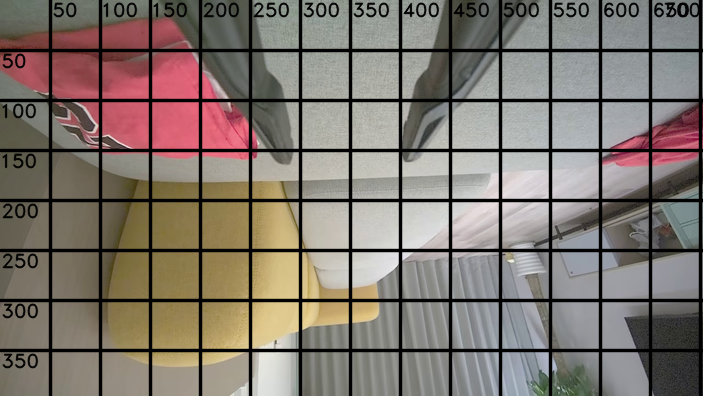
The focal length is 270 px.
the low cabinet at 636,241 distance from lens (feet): 6.9
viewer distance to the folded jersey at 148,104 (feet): 0.8
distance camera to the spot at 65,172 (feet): 1.5
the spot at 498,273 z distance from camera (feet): 12.7
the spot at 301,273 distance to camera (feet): 3.8
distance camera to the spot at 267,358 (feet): 6.0
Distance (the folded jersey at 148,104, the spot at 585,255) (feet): 10.3
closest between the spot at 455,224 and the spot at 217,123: spot at 217,123
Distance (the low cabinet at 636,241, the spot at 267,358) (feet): 9.8
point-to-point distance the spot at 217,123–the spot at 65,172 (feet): 1.3
